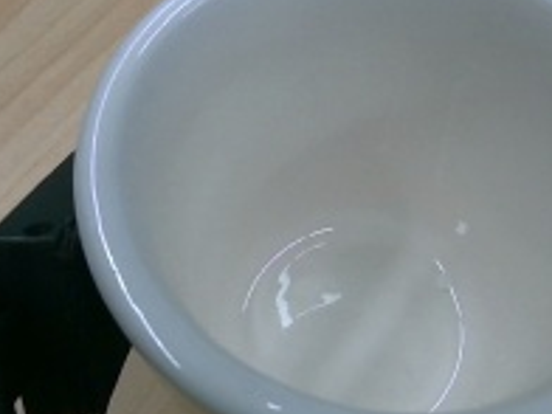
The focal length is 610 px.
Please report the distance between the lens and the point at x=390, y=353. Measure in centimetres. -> 11.5
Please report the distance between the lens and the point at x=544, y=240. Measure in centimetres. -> 9.7
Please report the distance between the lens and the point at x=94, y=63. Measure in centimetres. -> 21.0
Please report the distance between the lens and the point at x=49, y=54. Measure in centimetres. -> 21.1
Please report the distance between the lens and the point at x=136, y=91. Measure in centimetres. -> 8.5
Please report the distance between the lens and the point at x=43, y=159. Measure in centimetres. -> 19.1
